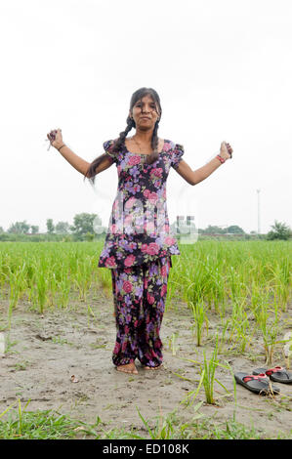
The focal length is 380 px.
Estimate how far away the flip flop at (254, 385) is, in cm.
160.1
